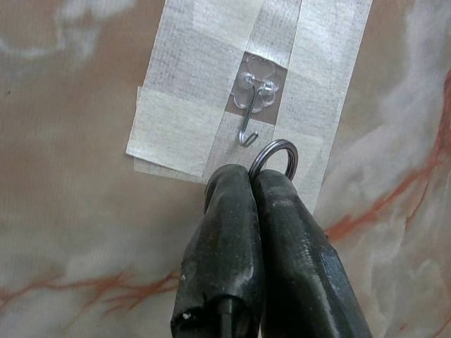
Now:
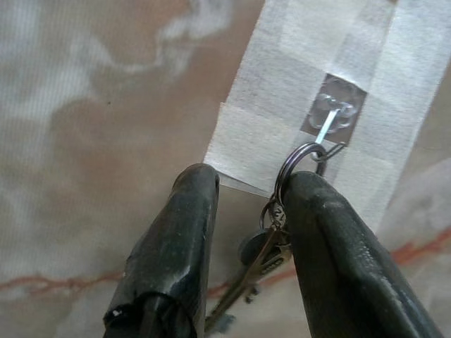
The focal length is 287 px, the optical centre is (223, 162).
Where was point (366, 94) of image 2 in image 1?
[286, 70]
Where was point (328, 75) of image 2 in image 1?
[246, 53]
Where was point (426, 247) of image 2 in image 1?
[364, 218]
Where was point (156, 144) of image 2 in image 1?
[71, 135]
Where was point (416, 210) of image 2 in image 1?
[350, 183]
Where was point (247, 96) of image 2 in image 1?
[165, 79]
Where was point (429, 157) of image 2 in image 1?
[355, 130]
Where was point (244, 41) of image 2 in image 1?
[154, 20]
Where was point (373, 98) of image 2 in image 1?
[293, 75]
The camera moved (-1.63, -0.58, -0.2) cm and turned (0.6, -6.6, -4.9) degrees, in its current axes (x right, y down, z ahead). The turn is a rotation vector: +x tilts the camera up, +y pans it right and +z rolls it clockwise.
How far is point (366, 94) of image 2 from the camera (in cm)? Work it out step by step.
Match in image 1: (286, 70)
Lens distortion: small
With the camera's turn undone = (286, 70) rotated by (-0.6, 6.6, 4.9) degrees = (329, 78)
Shift in x = 329 - 366 = -37 px
Pixels from centre = 329 - 223 = 106 px
Depth = (focal length * move right - pixels from centre * move ahead) / shift = (287 * (-1.63) - 106 * (-0.2)) / (-37) = (-467.81 - (-21.2)) / (-37) = -446.61 / (-37) = 12.1 cm
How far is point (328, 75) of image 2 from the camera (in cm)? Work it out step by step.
Match in image 1: (246, 53)
Lens distortion: small
With the camera's turn undone = (246, 53) rotated by (-0.6, 6.6, 4.9) degrees = (289, 58)
Shift in x = 289 - 328 = -39 px
Pixels from centre = 289 - 223 = 66 px
Depth = (focal length * move right - pixels from centre * move ahead) / shift = (287 * (-1.63) - 66 * (-0.2)) / (-39) = (-467.81 - (-13.2)) / (-39) = -454.61 / (-39) = 11.7 cm
